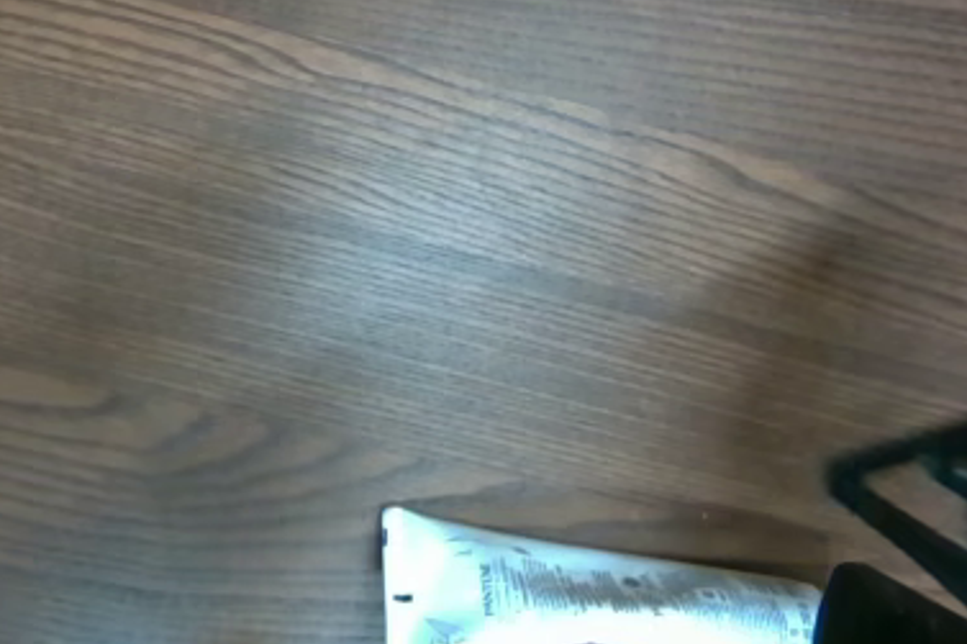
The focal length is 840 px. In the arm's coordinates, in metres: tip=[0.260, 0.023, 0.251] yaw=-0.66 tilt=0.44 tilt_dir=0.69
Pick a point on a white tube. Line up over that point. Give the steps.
White tube: pixel (501, 599)
Going straight down, the gripper lands at: (296, 380)
Error right in the image ~ 0.086 m
Error up in the image ~ -0.091 m
Image right, in the arm's axes = (cos(yaw), sin(yaw)) = (cos(-0.66), sin(-0.66)) = (0.790, -0.613)
Image up, in the arm's axes = (-sin(yaw), cos(yaw)) = (0.613, 0.790)
Move = error right * image right + error up * image up = 0.086 * (0.790, -0.613) + (-0.091) * (0.613, 0.790) = (0.012, -0.125) m
Target = tip + move = (0.260, 0.023) + (0.012, -0.125) = (0.272, -0.102) m
Length of the move = sqrt(0.012**2 + (-0.125)**2) = 0.126 m
Lined up already (within 0.02 m)? 0.126 >= 0.02, so no
